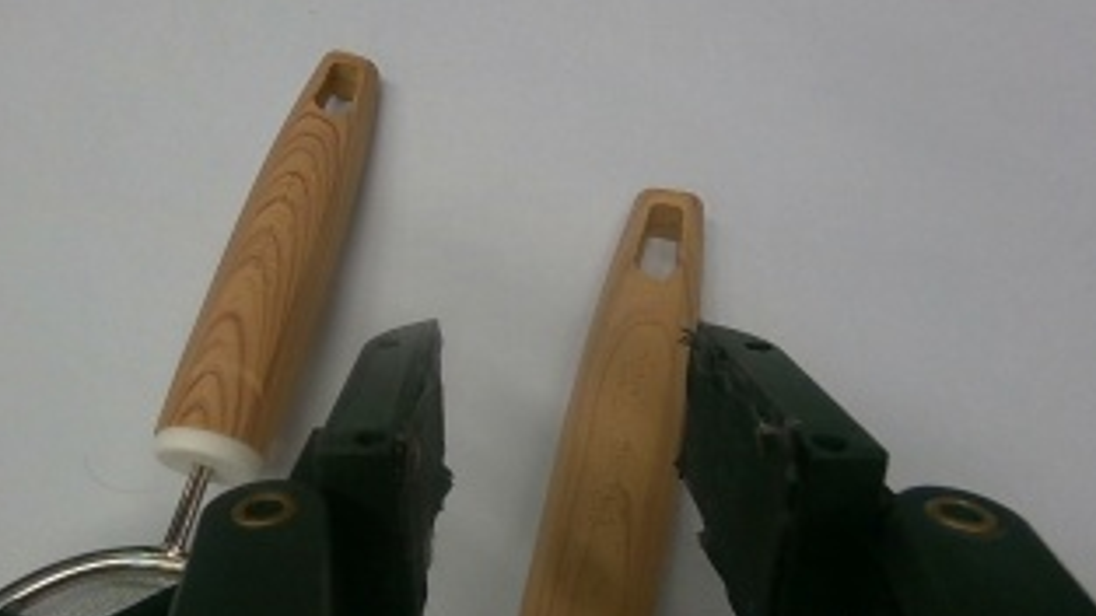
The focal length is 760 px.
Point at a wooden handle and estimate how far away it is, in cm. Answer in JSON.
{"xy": [274, 271], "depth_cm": 16.0}
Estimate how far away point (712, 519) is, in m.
0.09
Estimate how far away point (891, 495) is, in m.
0.07
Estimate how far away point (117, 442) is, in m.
0.17
